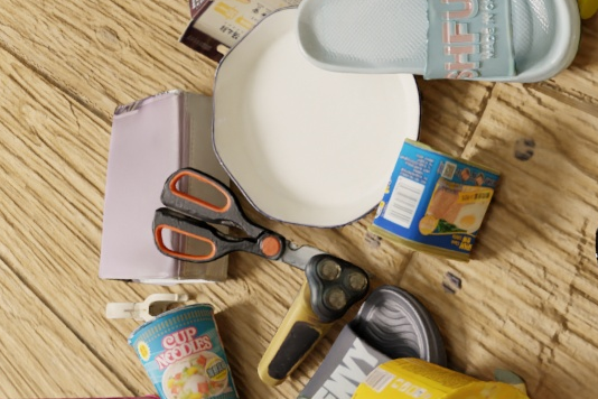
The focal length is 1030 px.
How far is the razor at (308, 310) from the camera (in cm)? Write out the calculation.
Opposite edges: (335, 256), (276, 384)
Physical size across the line of sight ≈ 13.2 cm
Size in pixels = √((335 − 276)² + (384 − 256)²) = 141 px
Distance from the camera = focal length × physical size ÷ size in pixels = 1030 × 13.2 ÷ 141 = 96.4 cm
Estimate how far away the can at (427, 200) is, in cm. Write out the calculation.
Opposite edges: (388, 185), (483, 221)
Physical size across the line of sight ≈ 8.6 cm
Size in pixels = √((483 − 388)² + (221 − 185)²) = 102 px
Distance from the camera = focal length × physical size ÷ size in pixels = 1030 × 8.6 ÷ 102 = 86.8 cm
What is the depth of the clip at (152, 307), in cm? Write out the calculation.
Opposite edges: (106, 316), (190, 299)
Physical size across the line of sight ≈ 9.6 cm
Size in pixels = √((190 − 106)² + (316 − 299)²) = 86 px
Distance from the camera = focal length × physical size ÷ size in pixels = 1030 × 9.6 ÷ 86 = 115.0 cm
